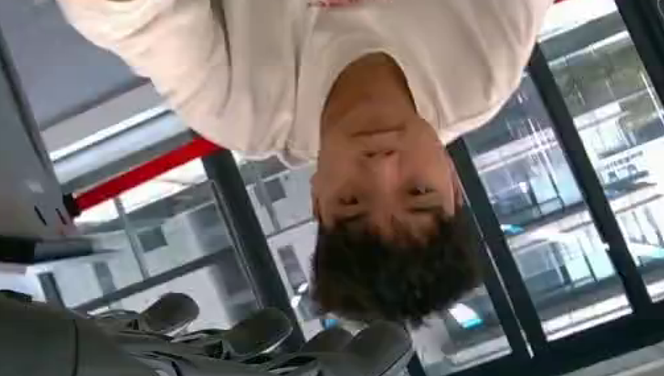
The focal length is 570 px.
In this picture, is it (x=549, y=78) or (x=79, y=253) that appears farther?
(x=549, y=78)

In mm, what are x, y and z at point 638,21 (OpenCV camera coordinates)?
(1631, -896, 3311)

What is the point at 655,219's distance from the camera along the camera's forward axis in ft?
10.856

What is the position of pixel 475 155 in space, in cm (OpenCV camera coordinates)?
(80.3, -18.7, 338.7)

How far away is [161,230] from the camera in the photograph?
3546mm

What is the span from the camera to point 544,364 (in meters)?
3.279

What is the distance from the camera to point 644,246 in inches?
130.10

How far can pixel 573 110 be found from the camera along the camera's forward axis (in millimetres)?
3377

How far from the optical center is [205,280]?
350.0cm

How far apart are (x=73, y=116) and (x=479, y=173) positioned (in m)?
2.479

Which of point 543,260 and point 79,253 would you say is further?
point 543,260

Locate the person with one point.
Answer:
(380, 48)

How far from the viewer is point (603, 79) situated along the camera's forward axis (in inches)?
132.73

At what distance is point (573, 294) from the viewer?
3.328m

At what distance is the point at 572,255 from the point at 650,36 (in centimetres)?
124.5

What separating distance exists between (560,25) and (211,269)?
8.116ft

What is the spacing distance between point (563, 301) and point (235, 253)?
188.2 centimetres
